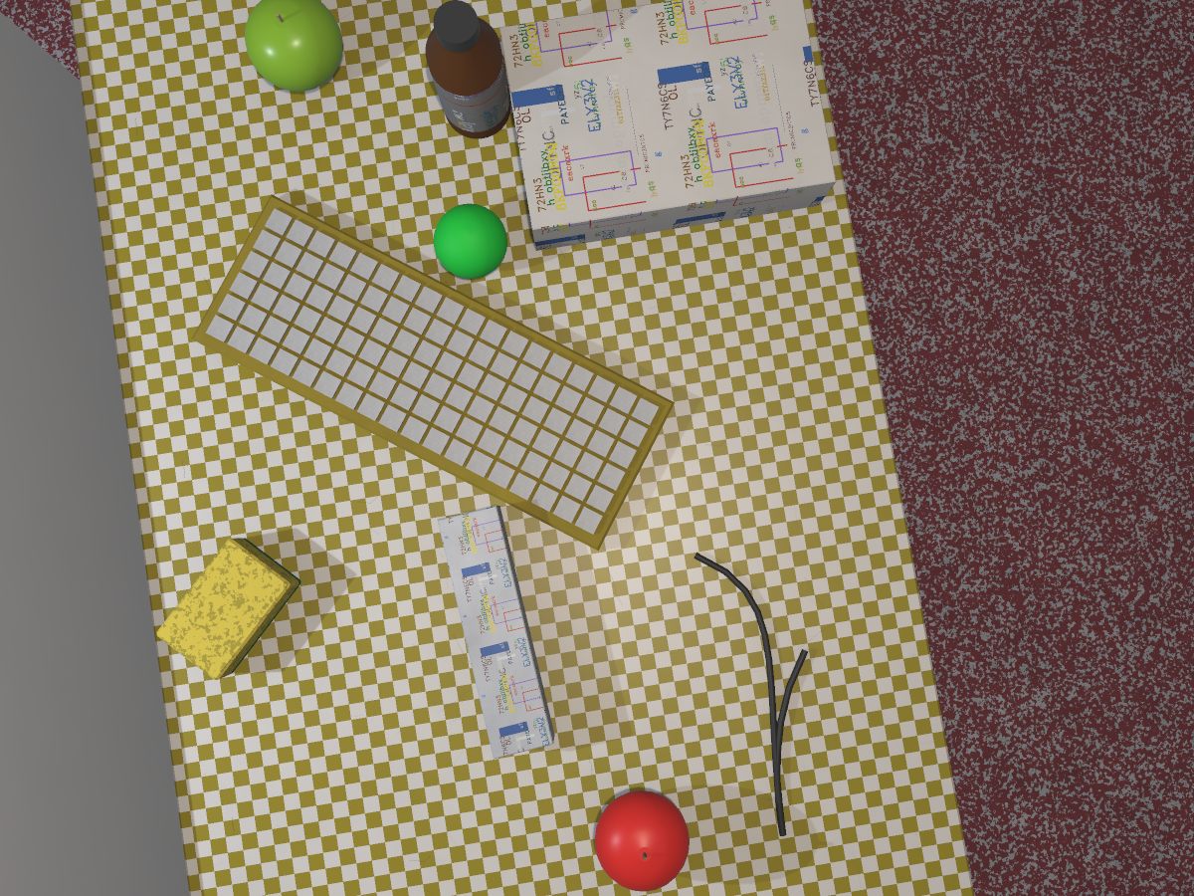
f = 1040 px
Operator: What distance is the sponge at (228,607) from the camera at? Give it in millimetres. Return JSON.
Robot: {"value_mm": 774}
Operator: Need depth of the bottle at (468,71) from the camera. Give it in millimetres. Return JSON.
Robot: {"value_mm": 723}
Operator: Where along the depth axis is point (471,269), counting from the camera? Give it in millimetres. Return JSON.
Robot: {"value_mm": 785}
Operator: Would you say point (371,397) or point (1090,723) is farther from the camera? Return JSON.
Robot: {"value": "point (1090,723)"}
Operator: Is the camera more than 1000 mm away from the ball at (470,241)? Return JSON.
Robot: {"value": false}
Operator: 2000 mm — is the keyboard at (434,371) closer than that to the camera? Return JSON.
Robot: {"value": true}
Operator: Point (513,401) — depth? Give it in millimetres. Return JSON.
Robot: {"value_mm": 803}
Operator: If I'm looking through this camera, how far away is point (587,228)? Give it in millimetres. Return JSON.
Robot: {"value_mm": 788}
